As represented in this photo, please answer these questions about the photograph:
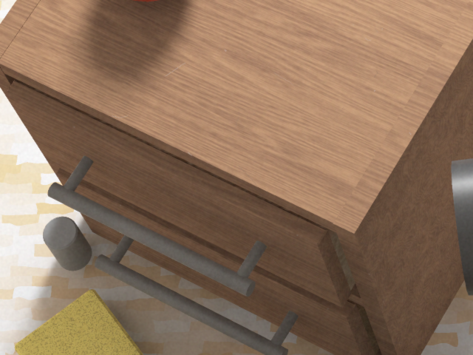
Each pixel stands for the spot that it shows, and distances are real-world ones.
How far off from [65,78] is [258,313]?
0.260m

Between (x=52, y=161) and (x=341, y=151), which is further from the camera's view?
(x=52, y=161)

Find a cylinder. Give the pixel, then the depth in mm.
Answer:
(67, 243), 1492 mm

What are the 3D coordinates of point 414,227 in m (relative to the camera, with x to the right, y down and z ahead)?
(0.116, 0.032, 1.309)

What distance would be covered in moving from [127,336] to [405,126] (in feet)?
1.080

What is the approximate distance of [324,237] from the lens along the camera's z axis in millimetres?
1237

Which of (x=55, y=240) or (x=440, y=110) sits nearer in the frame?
(x=440, y=110)

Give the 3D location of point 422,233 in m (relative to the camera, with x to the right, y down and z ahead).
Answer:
(0.123, 0.037, 1.329)

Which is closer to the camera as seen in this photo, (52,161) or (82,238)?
(52,161)

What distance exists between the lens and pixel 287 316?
140.1 cm

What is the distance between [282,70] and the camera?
1.270 m

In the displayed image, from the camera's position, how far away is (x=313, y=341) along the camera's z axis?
1.440m

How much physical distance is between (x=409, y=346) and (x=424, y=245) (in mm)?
99

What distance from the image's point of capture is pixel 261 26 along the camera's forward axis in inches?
50.68

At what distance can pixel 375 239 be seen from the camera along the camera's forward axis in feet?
4.104

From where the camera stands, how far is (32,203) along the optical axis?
156.3 centimetres

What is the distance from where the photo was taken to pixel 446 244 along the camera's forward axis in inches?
54.66

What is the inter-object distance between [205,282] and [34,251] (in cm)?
15.7
